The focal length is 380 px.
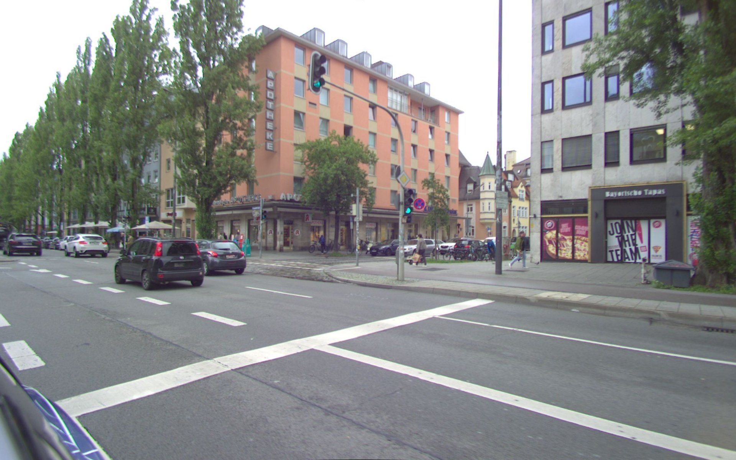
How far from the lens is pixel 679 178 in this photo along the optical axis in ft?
58.1

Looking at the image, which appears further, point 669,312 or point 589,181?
point 589,181

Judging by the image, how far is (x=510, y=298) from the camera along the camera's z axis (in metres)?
9.52

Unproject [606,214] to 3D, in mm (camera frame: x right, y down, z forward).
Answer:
(12491, -705, 19585)

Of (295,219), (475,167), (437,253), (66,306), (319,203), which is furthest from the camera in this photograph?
(475,167)

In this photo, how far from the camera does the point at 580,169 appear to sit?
67.0 ft

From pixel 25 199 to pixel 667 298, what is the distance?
96177mm

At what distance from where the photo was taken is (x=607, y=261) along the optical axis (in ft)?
64.9

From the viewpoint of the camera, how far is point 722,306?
8.35 m

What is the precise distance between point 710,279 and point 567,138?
1157cm

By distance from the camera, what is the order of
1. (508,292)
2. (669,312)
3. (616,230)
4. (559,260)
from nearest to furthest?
(669,312), (508,292), (616,230), (559,260)

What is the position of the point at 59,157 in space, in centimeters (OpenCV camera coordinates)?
(-5204, -1187, 6563)

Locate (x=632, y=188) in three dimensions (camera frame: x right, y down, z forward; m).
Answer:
(13.27, -1.90, 18.76)

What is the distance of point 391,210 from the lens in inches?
1696

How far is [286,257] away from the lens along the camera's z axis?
27.9 metres

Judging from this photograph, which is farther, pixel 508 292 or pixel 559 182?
pixel 559 182

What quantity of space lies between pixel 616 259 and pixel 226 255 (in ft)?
62.1

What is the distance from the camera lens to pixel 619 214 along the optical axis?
1927cm

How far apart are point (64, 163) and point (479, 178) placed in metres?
68.7

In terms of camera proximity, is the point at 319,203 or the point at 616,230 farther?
the point at 319,203

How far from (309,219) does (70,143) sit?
42.8 meters

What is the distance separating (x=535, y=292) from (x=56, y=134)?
82.1m

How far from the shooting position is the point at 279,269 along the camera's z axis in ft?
61.6
